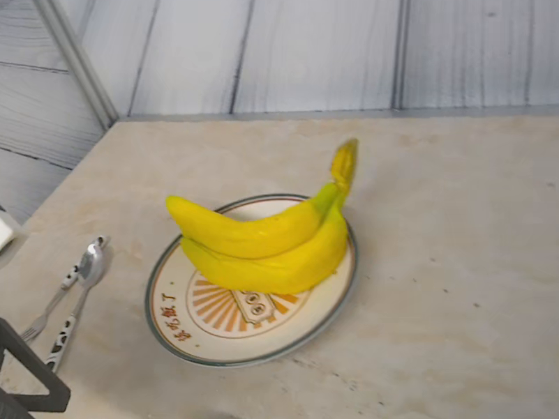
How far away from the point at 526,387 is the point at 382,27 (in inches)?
14.44

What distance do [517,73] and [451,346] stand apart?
0.934ft

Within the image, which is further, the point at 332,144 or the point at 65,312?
the point at 332,144

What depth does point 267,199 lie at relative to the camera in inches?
20.10

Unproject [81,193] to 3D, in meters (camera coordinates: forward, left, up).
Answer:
(0.671, 0.296, 0.027)

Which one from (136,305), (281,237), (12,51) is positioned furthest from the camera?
(12,51)

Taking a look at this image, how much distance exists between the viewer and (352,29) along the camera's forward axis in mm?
595

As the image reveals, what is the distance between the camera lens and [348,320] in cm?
40.9

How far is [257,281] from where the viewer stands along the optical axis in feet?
1.368

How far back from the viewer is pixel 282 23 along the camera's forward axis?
624 millimetres

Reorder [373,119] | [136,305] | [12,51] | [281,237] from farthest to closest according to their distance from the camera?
[12,51] → [373,119] → [136,305] → [281,237]

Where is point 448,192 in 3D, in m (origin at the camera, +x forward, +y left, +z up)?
(0.486, -0.135, 0.008)

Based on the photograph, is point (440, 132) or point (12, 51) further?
point (12, 51)

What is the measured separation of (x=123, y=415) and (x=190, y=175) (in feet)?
1.049

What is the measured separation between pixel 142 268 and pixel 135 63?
0.376 metres

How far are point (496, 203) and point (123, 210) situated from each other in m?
0.398

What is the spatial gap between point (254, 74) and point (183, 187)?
0.577ft

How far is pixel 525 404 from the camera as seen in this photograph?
34.1cm

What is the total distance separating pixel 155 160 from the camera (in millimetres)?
672

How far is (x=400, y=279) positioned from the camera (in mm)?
429

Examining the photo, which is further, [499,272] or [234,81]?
[234,81]

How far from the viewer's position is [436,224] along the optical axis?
0.464 m

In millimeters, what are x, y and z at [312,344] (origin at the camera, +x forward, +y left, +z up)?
(399, -24, -103)
